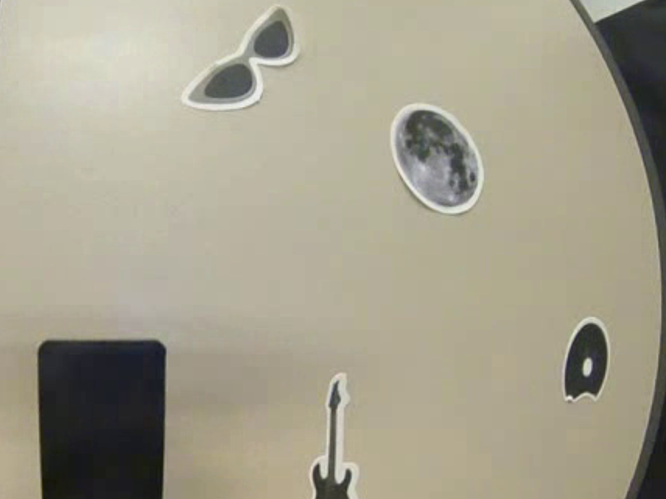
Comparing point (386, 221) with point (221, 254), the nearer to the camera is point (221, 254).
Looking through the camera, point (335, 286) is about 160 millimetres away.
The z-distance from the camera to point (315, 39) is 174 millimetres.
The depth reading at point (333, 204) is 164 millimetres.
